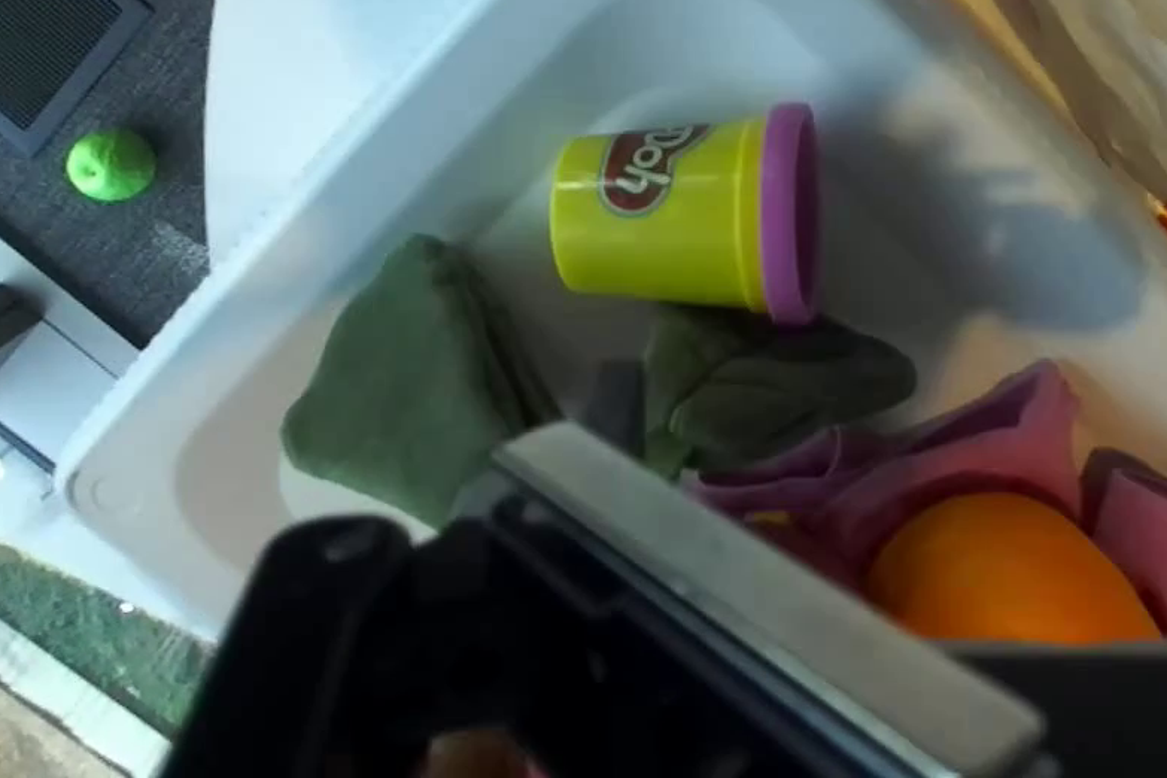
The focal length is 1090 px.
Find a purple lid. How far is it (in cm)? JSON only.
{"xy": [793, 215], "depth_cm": 23.0}
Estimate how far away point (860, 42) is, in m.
0.248
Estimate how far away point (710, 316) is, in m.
0.239
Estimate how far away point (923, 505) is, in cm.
27.7
